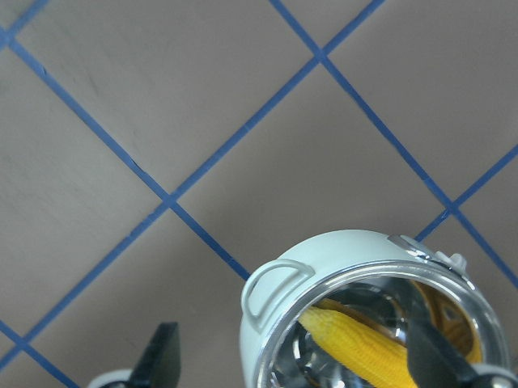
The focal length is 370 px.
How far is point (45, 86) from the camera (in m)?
0.40
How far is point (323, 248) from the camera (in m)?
0.38
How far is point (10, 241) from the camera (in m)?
0.41
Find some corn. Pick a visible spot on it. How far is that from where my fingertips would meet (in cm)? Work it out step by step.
Where the fingertips would meet: at (290, 329), depth ≈ 16.0 cm
Corn: at (364, 351), depth ≈ 36.3 cm
Forward = object depth − fingertip depth = 36.3 − 16.0 = 20.3 cm
Right of the fingertips ≈ 8.7 cm
Down from the fingertips ≈ 9.5 cm
Total distance = √(forward² + right² + down²) = √(20.3² + 8.7² + 9.5²) = 24.0 cm
